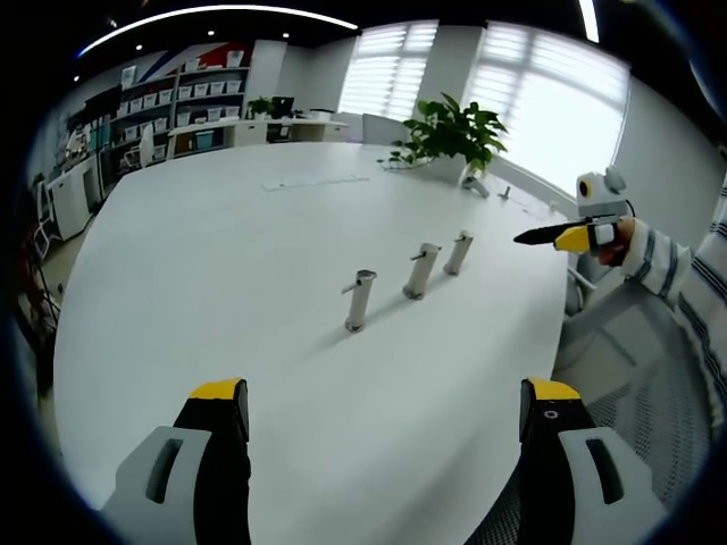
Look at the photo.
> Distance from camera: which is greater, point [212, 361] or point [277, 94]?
In this photo, of point [212, 361] and point [277, 94], the more distant one is point [277, 94].
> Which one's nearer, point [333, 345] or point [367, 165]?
Comparing point [333, 345] and point [367, 165], the smaller distance from the camera belongs to point [333, 345].
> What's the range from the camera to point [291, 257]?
Point [291, 257] has a depth from the camera of 0.288 m.
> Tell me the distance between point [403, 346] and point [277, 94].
Measured point to point, point [403, 346] and point [277, 94] are 5.818 m apart.
